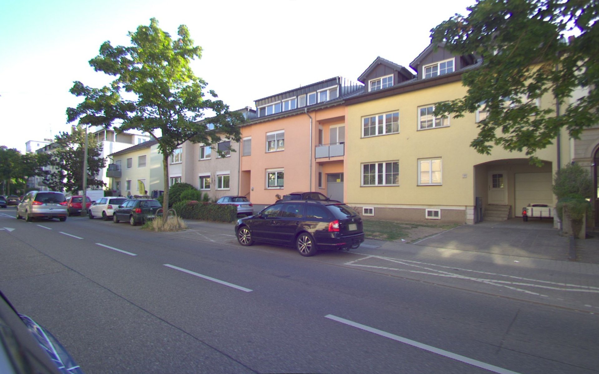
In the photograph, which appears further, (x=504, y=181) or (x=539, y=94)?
(x=504, y=181)

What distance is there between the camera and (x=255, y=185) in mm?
26691

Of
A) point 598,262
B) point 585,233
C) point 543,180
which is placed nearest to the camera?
point 598,262

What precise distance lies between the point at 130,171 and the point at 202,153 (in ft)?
54.1

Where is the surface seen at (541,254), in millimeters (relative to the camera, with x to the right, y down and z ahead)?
(6763, 1821, 8552)

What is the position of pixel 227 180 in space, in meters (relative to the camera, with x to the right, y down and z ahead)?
(-7.05, -0.57, 32.61)

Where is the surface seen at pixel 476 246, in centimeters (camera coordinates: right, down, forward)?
(564, 185, 968)

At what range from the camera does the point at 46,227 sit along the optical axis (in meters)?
14.5

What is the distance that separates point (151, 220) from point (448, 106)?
13.4 meters

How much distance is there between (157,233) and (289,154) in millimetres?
12968

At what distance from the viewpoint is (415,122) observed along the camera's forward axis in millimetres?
17842

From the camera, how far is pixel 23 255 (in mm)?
7380

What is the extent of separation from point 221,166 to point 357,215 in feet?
77.7

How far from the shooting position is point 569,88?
5.99 metres

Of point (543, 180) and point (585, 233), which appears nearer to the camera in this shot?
point (585, 233)

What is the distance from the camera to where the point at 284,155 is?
24538 millimetres

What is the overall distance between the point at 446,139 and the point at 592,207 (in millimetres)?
6934

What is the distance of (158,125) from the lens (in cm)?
1213

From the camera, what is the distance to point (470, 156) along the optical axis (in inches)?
627

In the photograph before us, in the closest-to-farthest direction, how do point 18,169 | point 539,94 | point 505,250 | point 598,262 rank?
point 539,94 < point 598,262 < point 505,250 < point 18,169

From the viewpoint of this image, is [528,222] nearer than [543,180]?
Yes

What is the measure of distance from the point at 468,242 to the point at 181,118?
11.4m

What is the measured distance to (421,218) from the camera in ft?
57.6
